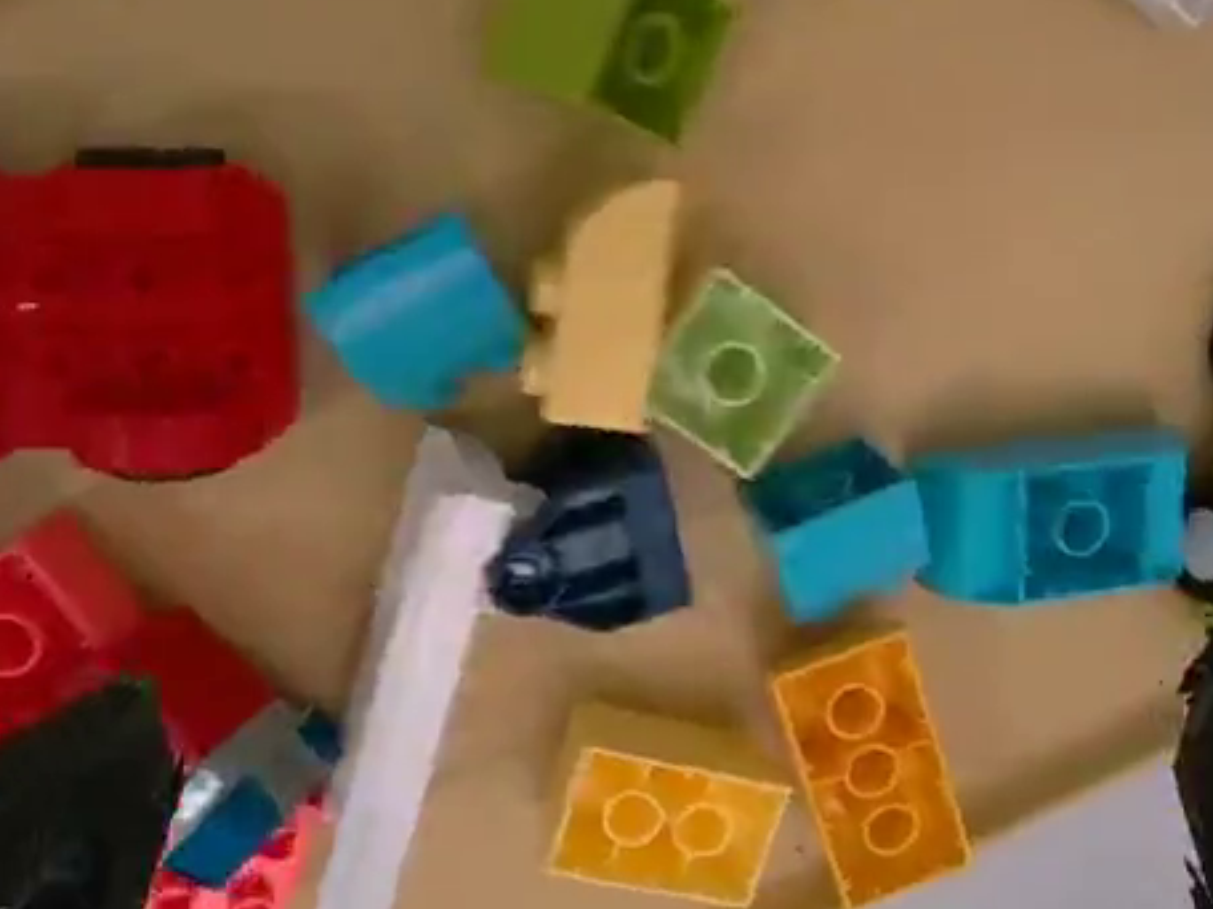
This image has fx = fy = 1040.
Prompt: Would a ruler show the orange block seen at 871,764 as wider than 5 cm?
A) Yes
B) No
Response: B)

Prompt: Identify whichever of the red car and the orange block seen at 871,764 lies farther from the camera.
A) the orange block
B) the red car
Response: A)

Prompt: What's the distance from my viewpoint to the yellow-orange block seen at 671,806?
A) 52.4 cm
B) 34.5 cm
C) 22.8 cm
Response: C)

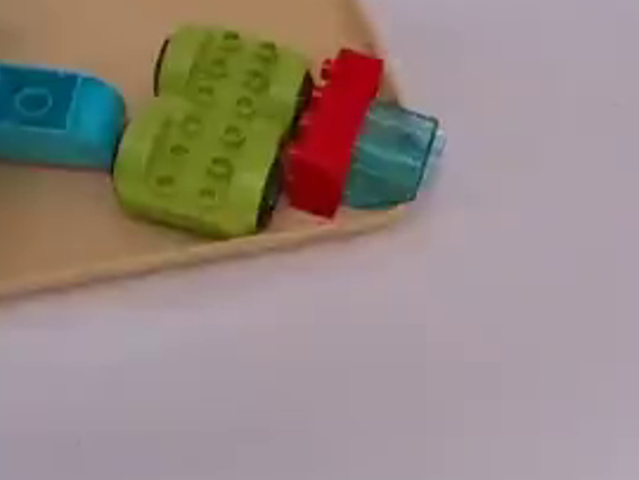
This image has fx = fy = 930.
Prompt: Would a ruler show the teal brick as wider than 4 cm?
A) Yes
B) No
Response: B)

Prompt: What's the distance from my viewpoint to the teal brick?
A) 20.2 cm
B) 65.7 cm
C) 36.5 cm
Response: C)

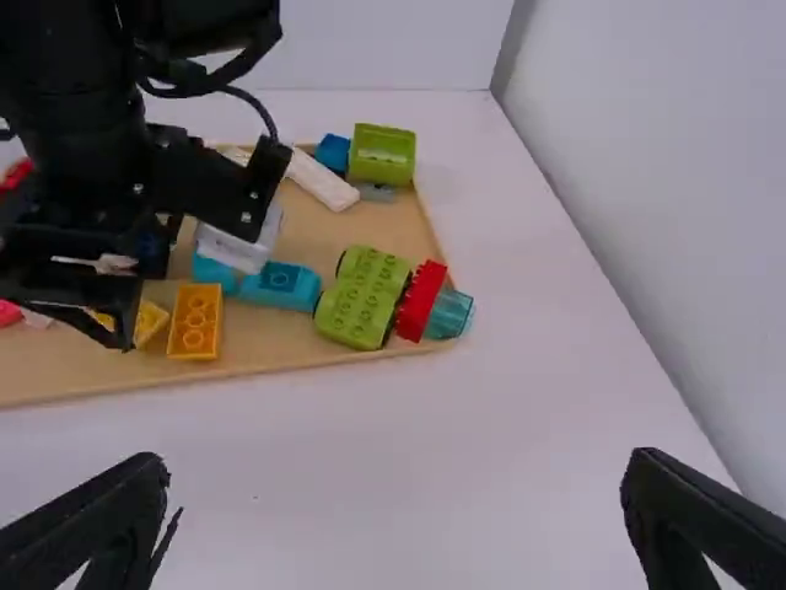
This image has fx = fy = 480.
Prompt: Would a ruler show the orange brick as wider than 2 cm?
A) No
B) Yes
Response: B)

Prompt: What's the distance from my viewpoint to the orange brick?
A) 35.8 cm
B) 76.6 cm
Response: A)

